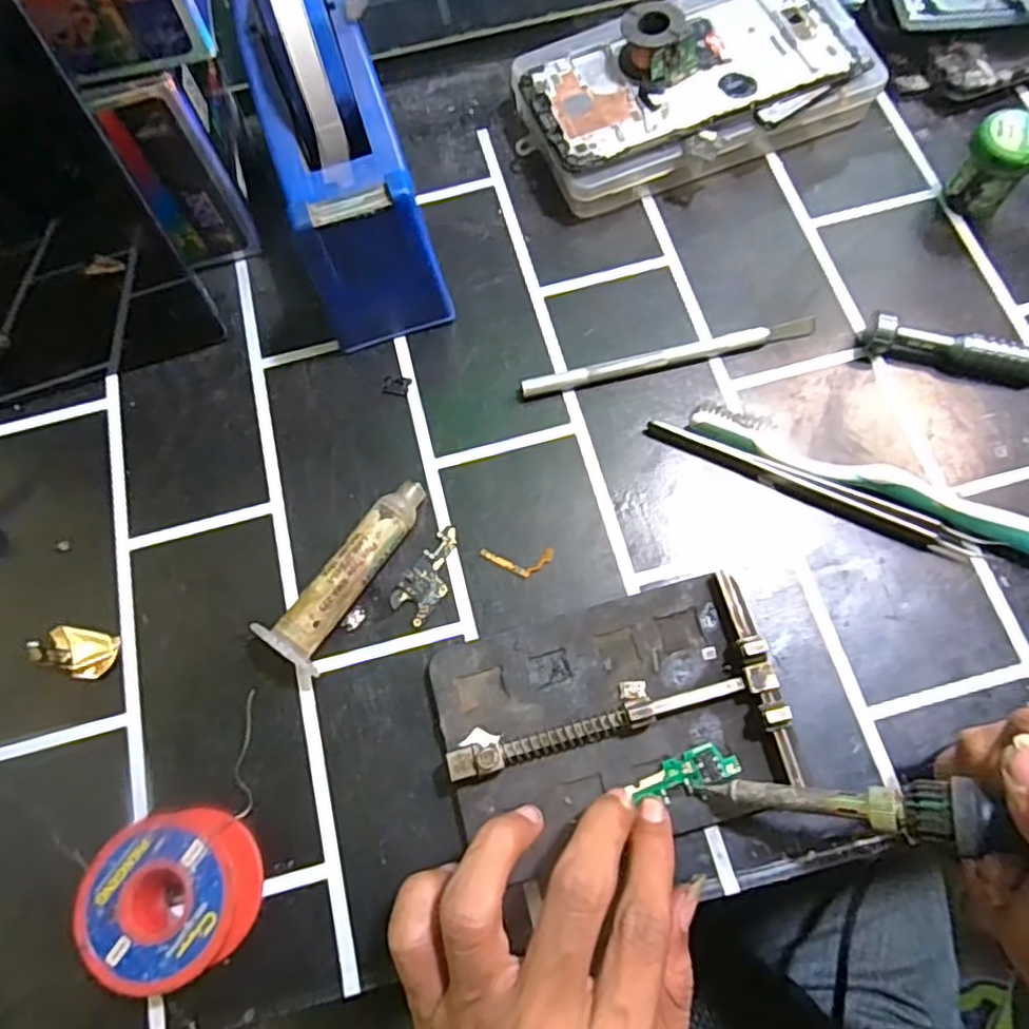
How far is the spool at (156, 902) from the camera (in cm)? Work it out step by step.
Opposite edges: (74, 902), (262, 902)
Real span across the line of sight ≈ 6.7 cm
Apparent span = 262 − 74 = 188 px
Focal length ≈ 690 px
Depth = focal length × real span / apparent span = 690 × 6.7 / 188 = 24.6 cm
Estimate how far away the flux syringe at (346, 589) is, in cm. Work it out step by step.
Opposite edges: (265, 644), (424, 488)
Real span across the line of sight ≈ 9.2 cm
Apparent span = √((424 − 265)² + (644 − 488)²) = 223 px
Depth = focal length × real span / apparent span = 690 × 9.2 / 223 = 28.5 cm
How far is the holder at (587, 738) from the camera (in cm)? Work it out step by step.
Opposite edges: (449, 775), (780, 681)
Real span across the line of sight ≈ 13.1 cm
Apparent span = √((780 − 449)² + (775 − 681)²) = 344 px
Depth = focal length × real span / apparent span = 690 × 13.1 / 344 = 26.3 cm
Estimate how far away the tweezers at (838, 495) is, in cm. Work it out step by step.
Opposite edges: (648, 423), (983, 556)
Real span across the line of sight ≈ 15.4 cm
Apparent span = √((983 − 648)² + (556 − 423)²) = 360 px
Depth = focal length × real span / apparent span = 690 × 15.4 / 360 = 29.5 cm
